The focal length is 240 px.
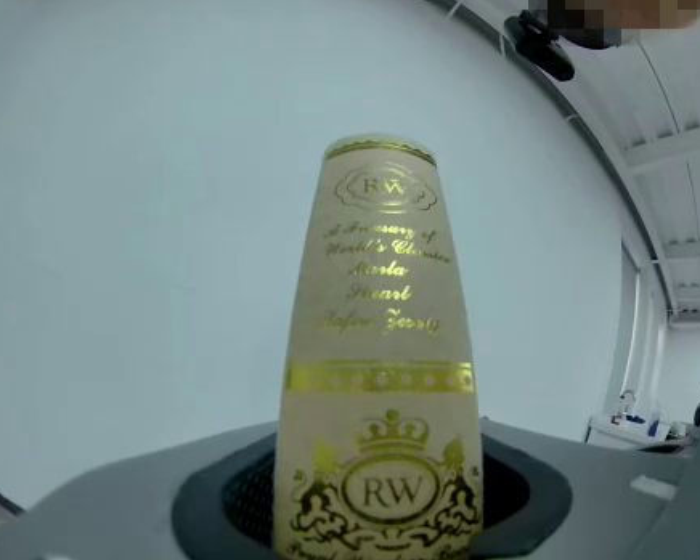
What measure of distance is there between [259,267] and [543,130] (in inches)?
60.12

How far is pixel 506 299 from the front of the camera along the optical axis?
2.430ft

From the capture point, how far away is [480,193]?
75.3 centimetres

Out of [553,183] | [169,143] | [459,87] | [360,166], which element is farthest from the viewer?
[553,183]

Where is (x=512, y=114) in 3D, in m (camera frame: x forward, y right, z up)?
(0.898, 0.749, 0.812)

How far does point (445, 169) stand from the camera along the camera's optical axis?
0.718 metres

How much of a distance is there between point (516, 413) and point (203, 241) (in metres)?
1.149

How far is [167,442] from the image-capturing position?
16.59 inches

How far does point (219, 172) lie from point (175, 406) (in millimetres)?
540

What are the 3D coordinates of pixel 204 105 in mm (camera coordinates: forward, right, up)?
(526, -385, 460)

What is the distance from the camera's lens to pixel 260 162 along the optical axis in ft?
1.830

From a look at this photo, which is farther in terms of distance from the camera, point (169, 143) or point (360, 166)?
point (169, 143)

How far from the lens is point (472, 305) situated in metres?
0.688

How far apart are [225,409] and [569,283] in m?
1.420

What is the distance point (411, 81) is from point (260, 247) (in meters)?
0.788

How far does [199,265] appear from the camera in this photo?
0.497m

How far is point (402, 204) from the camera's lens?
86mm

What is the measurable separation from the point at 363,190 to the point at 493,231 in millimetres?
831

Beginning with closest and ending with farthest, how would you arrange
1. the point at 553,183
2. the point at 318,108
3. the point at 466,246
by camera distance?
the point at 318,108
the point at 466,246
the point at 553,183

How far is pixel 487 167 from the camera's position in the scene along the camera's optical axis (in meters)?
0.782

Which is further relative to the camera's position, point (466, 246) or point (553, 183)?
point (553, 183)

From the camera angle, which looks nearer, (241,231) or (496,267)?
(241,231)

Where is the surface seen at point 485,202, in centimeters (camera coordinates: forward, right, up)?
(75.3, 46.3, 27.6)
